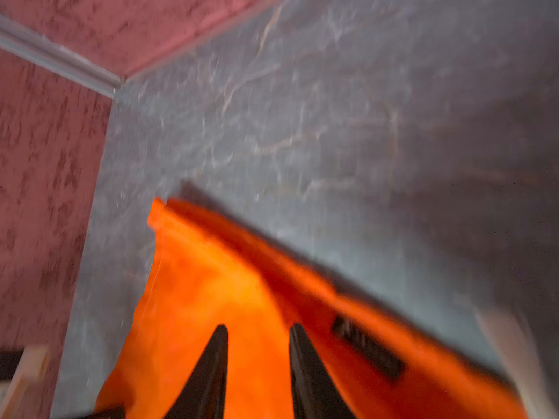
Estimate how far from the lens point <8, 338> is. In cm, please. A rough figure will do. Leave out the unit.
42

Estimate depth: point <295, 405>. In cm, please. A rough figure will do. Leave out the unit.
8

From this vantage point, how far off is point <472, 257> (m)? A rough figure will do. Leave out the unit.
0.12

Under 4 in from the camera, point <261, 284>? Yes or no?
No.

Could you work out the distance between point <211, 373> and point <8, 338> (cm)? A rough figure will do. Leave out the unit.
65

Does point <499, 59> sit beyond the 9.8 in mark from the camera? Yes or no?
No.

